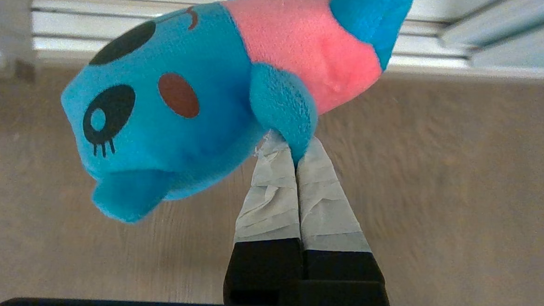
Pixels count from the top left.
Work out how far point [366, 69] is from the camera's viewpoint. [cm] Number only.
14.2
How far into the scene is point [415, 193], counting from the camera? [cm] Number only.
69.0
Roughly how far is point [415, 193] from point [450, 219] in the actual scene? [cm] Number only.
11.0
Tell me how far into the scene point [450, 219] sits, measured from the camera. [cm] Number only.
71.0
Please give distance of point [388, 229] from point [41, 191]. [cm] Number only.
66.1
